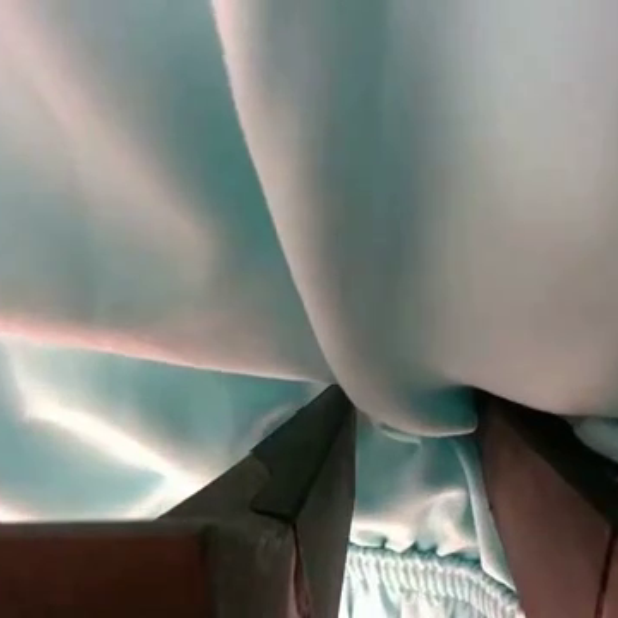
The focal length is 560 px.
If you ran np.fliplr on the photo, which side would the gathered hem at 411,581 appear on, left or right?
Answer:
left
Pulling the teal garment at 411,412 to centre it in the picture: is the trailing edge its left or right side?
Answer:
right
